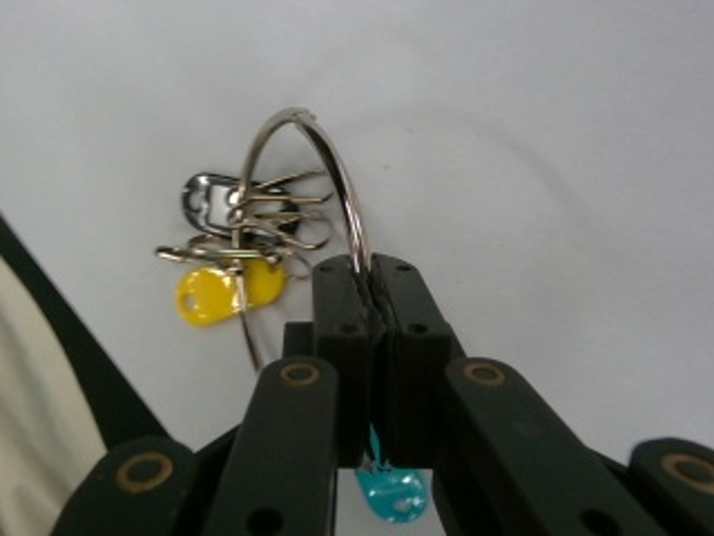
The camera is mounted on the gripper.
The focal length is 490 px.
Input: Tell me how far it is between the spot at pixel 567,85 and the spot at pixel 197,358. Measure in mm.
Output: 161
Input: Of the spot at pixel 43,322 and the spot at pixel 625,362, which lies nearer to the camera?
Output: spot at pixel 625,362
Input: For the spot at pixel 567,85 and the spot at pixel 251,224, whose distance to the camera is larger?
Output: spot at pixel 251,224
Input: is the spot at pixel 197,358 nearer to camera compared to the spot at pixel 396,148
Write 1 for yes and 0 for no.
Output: 0
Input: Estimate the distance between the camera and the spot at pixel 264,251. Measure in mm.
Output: 170
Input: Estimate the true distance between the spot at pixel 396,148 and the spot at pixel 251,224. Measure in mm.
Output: 57
